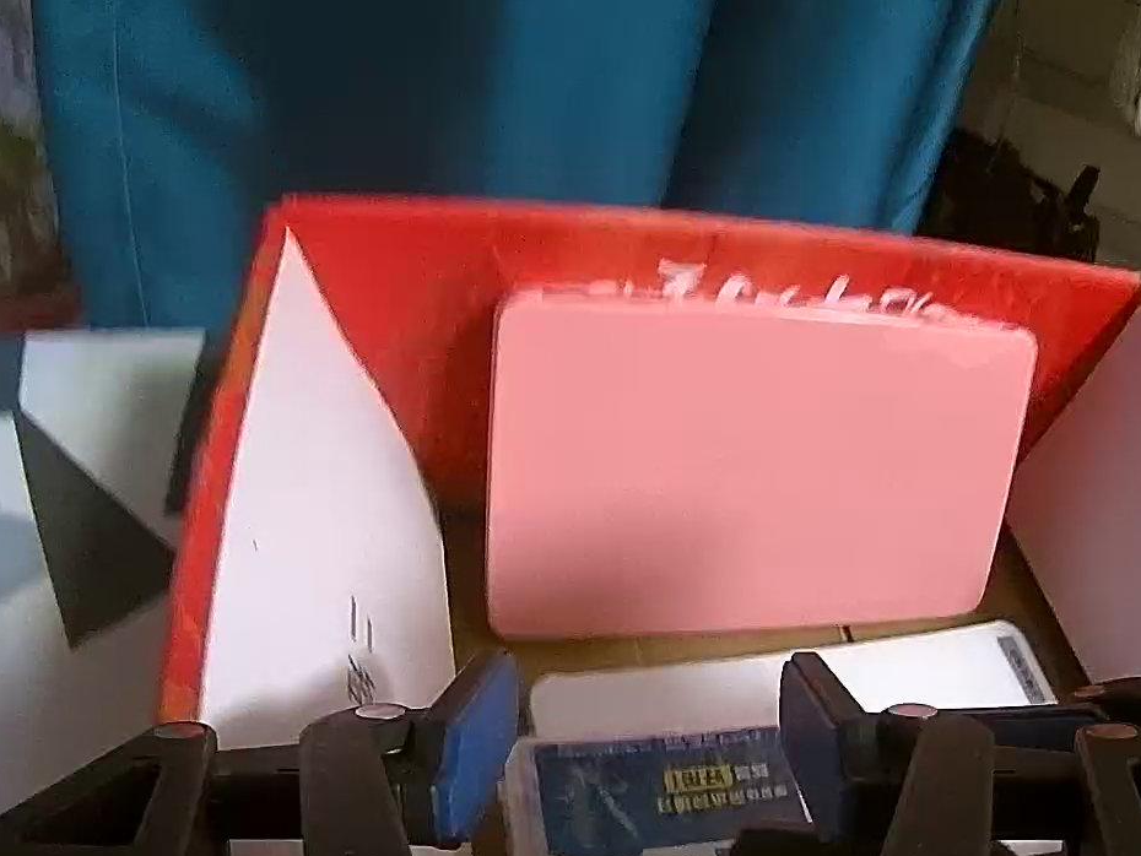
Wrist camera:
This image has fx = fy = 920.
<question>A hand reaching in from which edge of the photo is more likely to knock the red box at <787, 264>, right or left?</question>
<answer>Right.</answer>
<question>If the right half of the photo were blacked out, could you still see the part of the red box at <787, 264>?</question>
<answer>No.</answer>
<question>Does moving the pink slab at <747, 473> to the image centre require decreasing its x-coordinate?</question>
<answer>Yes.</answer>
